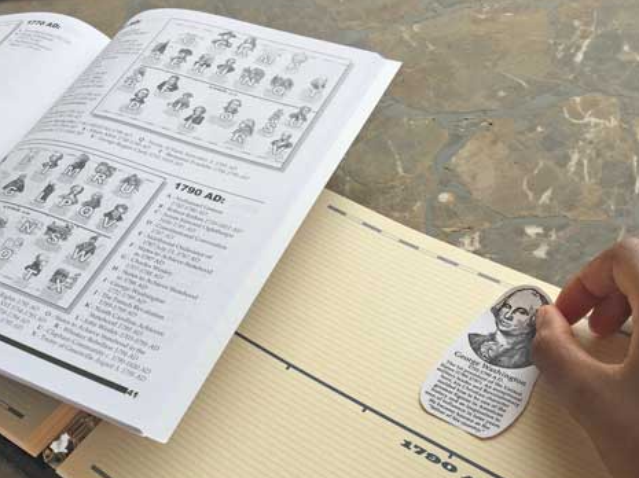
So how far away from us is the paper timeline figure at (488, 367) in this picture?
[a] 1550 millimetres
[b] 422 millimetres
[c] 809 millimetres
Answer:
b
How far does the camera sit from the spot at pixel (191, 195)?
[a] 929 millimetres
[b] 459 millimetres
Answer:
b
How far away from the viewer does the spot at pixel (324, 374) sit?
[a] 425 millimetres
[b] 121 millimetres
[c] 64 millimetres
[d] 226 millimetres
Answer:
a
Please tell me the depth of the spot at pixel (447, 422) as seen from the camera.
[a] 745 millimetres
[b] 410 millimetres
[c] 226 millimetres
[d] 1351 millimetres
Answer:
b
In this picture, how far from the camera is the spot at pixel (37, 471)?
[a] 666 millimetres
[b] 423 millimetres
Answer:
b
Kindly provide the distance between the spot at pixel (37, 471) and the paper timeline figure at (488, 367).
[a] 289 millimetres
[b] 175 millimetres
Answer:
b
